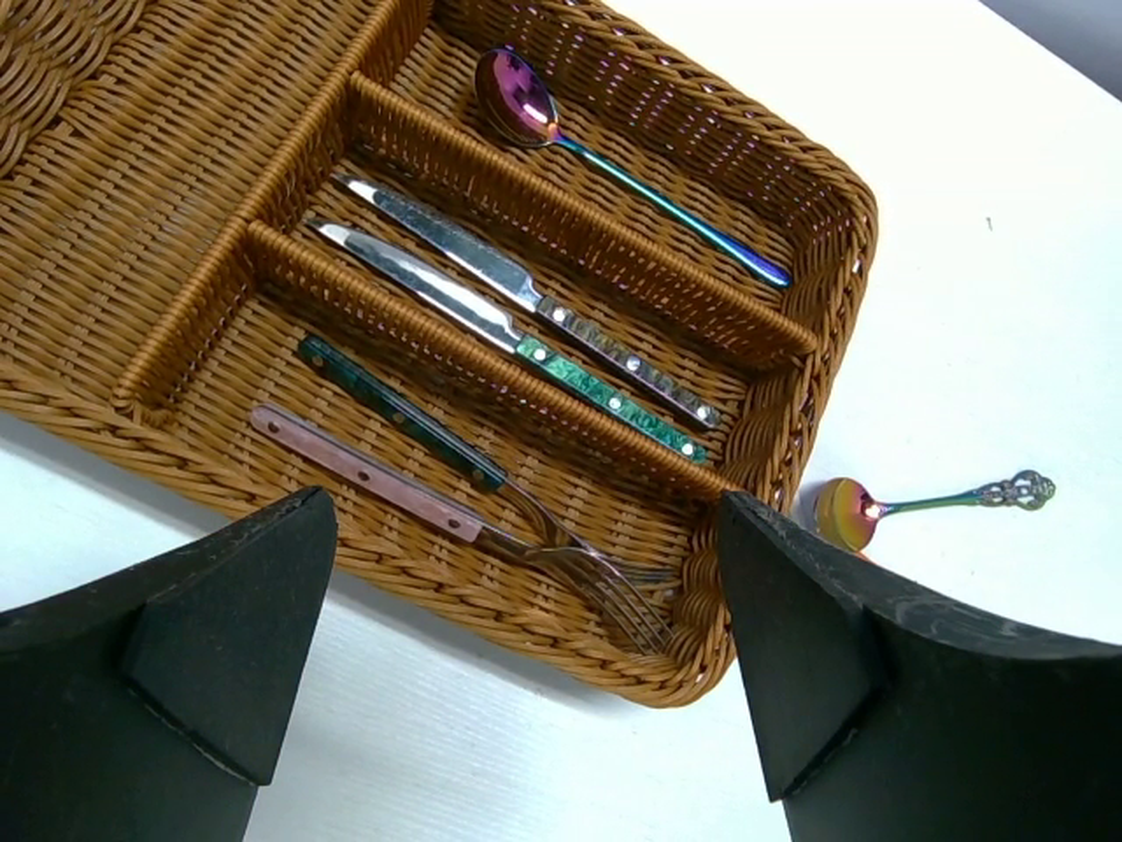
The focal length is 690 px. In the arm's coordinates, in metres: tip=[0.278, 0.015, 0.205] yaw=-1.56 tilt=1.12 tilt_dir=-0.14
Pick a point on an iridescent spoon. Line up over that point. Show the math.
Iridescent spoon: at (516, 100)
Going straight down, the gripper lands at: (418, 543)
Offset right in the image ~ 0.036 m
Offset up in the image ~ 0.223 m
Image right, in the arm's axes = (cos(yaw), sin(yaw)) = (cos(-1.56), sin(-1.56)) = (0.011, -1.000)
Image up, in the arm's axes = (-sin(yaw), cos(yaw)) = (1.000, 0.011)
Move = offset right * image right + offset up * image up = 0.036 * (0.011, -1.000) + 0.223 * (1.000, 0.011) = (0.223, -0.034) m
Goal = tip + move = (0.278, 0.015) + (0.223, -0.034) = (0.501, -0.019) m
Distance to move = sqrt(0.223**2 + (-0.034)**2) = 0.226 m
Lined up to begin with (within 0.02 m)? 0.226 >= 0.02, so no
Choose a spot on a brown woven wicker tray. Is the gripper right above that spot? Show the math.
Brown woven wicker tray: at (177, 132)
Going straight down, the gripper lands at: (418, 543)
Offset right in the image ~ -0.123 m
Offset up in the image ~ 0.190 m
Image right, in the arm's axes = (cos(yaw), sin(yaw)) = (cos(-1.56), sin(-1.56)) = (0.011, -1.000)
Image up, in the arm's axes = (-sin(yaw), cos(yaw)) = (1.000, 0.011)
Move = offset right * image right + offset up * image up = -0.123 * (0.011, -1.000) + 0.190 * (1.000, 0.011) = (0.189, 0.125) m
Goal = tip + move = (0.278, 0.015) + (0.189, 0.125) = (0.467, 0.140) m
Distance to move = sqrt(0.189**2 + 0.125**2) = 0.227 m
Lined up (within 0.02 m)? 0.227 >= 0.02, so no
